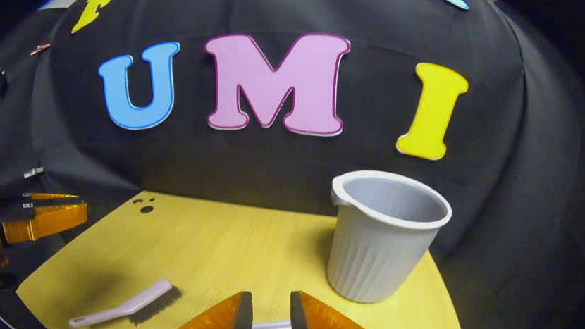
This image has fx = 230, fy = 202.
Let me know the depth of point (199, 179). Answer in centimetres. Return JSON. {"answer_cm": 66.1}
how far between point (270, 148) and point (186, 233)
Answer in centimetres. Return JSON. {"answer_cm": 33.7}
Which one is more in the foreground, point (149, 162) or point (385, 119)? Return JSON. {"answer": "point (385, 119)"}
